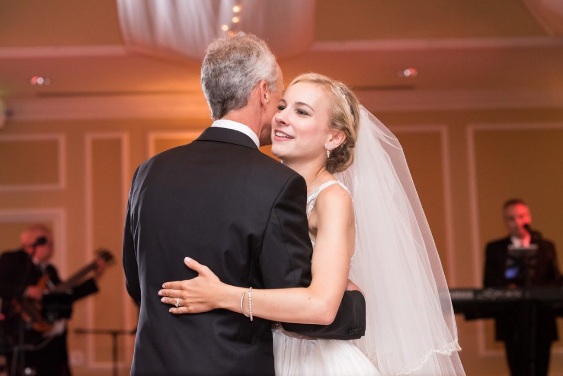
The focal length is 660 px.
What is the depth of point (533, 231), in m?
5.992
